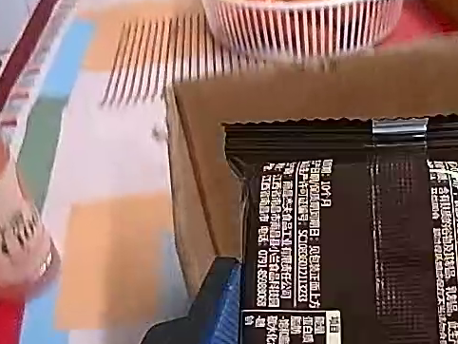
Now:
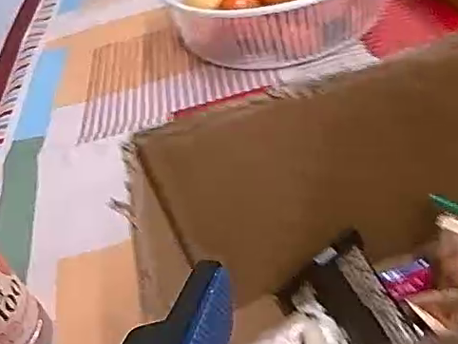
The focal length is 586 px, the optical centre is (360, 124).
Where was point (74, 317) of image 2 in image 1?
[82, 258]
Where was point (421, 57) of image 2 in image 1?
[427, 50]
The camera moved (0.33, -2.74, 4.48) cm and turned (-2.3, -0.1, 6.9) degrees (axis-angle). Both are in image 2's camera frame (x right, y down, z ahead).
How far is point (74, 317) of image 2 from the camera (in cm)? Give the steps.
Same point in image 1: (82, 258)
Lens distortion: too large to triangulate
Depth ≈ 35.5 cm
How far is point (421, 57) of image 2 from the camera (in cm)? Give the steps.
Same point in image 1: (427, 50)
Lens distortion: small
With the camera's turn undone = (427, 50) rotated by (2.3, 0.1, -6.9) degrees = (418, 18)
Shift in y = 18 − 57 = -39 px
Pixels from centre = 18 − 124 = -106 px
Depth = (focal length × move down − pixels from centre × move ahead) / shift = (586 × (-2.74) − (-106) × 4.48) / (-39) = (-1605.64 − (-474.88)) / (-39) = -1130.76 / (-39) = 29.0 cm
